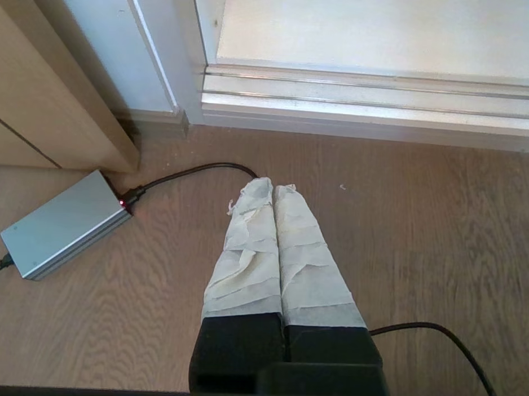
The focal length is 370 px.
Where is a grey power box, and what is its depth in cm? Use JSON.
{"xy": [69, 223], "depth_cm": 66.8}
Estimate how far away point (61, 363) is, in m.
0.645
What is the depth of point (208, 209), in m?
0.719
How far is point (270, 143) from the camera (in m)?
0.758
